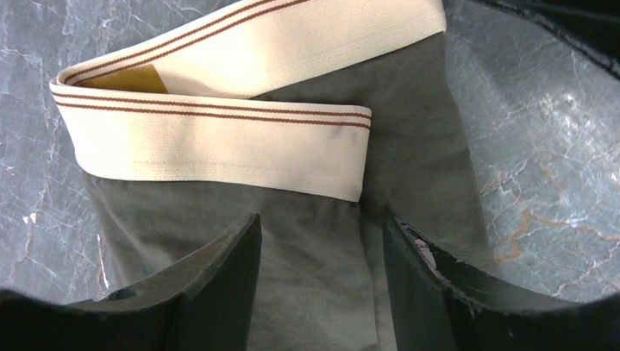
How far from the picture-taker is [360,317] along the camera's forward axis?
16.0 cm

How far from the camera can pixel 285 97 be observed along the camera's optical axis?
148 millimetres

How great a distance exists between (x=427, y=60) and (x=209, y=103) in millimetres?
85

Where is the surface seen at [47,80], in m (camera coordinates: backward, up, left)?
(-0.196, 0.049, 0.135)

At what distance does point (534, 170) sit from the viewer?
128mm

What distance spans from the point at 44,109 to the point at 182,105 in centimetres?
10.5

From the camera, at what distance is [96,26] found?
177mm

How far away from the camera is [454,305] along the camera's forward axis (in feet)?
0.216

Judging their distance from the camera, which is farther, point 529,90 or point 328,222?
point 328,222

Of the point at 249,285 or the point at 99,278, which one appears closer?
the point at 249,285

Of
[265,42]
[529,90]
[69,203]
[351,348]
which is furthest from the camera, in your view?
[69,203]

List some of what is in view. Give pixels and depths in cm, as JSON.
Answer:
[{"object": "dark grey-brown briefs", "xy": [419, 166], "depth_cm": 14.0}, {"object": "tan waistband", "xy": [212, 143], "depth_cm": 15.3}]

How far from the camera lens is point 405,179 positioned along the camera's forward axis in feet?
0.469

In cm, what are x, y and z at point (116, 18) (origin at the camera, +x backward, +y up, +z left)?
(-17.2, 7.1, 8.8)

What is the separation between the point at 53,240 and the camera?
0.225m

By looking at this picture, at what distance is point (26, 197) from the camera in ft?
0.735

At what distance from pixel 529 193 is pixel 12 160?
0.266 meters

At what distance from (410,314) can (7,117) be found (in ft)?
0.775
